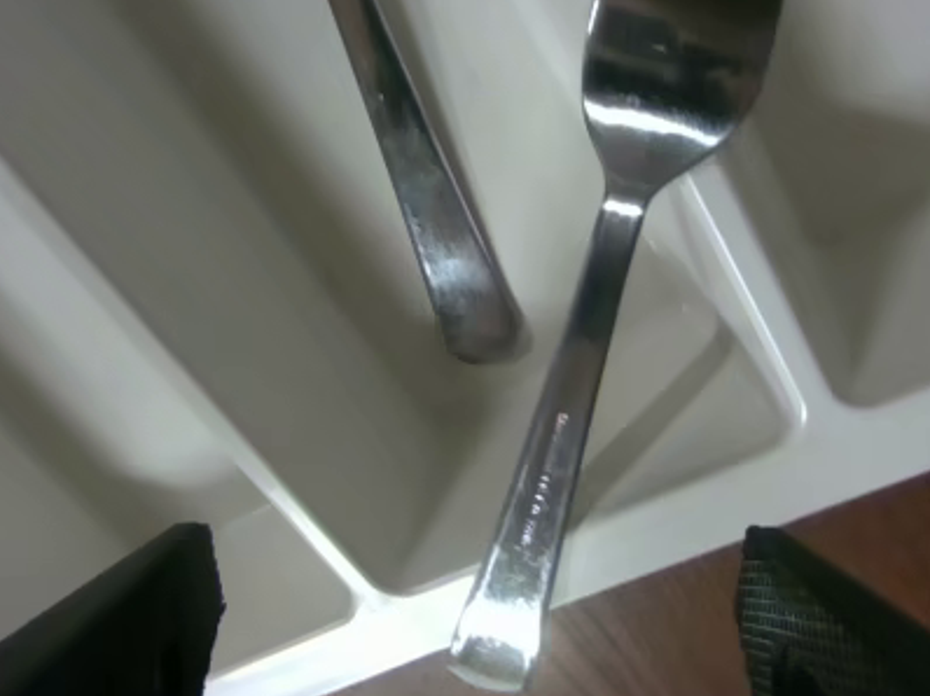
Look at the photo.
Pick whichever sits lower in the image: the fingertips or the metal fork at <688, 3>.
the fingertips
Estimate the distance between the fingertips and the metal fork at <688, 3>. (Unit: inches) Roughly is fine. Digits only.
3
